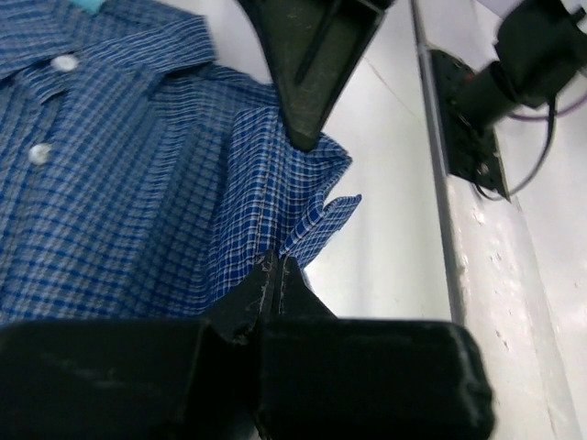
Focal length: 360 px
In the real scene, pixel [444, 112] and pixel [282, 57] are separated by two hundred ninety-nine millimetres, point to point.
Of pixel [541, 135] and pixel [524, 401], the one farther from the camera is pixel [541, 135].
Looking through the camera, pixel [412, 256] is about three hundred twenty-three millimetres away.
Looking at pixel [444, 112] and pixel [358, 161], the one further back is pixel [444, 112].
